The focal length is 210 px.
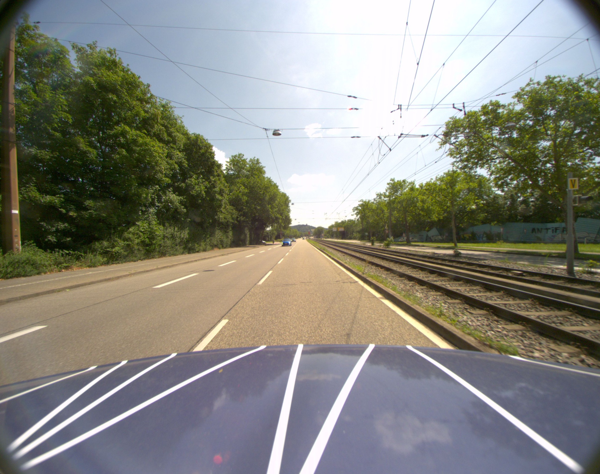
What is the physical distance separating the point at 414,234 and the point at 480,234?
57.0ft

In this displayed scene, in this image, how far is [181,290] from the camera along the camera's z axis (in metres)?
7.28

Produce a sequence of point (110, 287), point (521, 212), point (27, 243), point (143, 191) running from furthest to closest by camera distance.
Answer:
point (521, 212) > point (143, 191) > point (27, 243) > point (110, 287)

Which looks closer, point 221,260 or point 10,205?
point 10,205

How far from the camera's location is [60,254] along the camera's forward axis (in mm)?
12671

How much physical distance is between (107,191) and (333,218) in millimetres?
40353

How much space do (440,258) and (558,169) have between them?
11.4 meters

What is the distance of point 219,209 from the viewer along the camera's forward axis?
2750 centimetres

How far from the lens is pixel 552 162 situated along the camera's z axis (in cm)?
1836

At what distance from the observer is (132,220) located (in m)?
15.4

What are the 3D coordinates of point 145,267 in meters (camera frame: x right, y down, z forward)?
(-9.56, 1.71, 12.97)

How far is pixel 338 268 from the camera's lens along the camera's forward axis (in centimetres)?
1101

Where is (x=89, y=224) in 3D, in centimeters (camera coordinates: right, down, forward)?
(-1285, -88, 1278)

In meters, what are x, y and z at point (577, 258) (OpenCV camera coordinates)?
(17.54, 1.19, 13.37)

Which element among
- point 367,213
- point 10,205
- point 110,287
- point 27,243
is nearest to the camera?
point 110,287

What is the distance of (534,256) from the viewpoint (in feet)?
51.7

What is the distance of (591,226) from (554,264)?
138 ft

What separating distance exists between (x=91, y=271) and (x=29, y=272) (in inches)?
85.1

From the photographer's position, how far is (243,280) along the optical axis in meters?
8.64

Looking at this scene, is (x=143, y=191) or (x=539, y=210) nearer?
(x=143, y=191)

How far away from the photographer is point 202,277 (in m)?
9.61

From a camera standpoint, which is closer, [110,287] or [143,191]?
[110,287]

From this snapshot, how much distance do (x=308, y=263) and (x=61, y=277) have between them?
1203 cm
